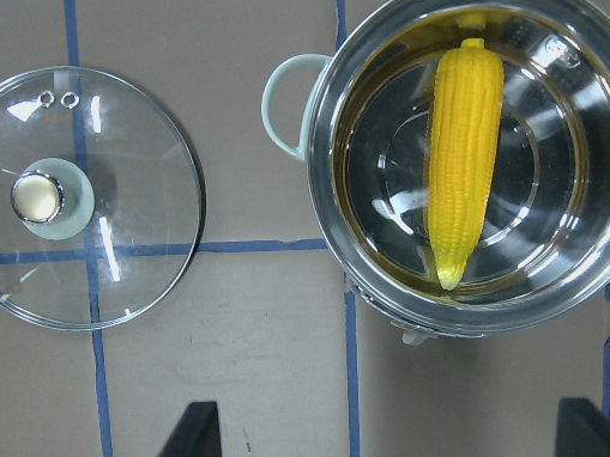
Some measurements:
<question>What's the horizontal offset of the corn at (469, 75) from the tool tip in this view? No need to be exact.</question>
<answer>right: 7 centimeters</answer>
<question>Estimate how much forward motion is left before the fingertips draw even with the corn. No need to be exact.</question>
<answer>28 centimeters</answer>
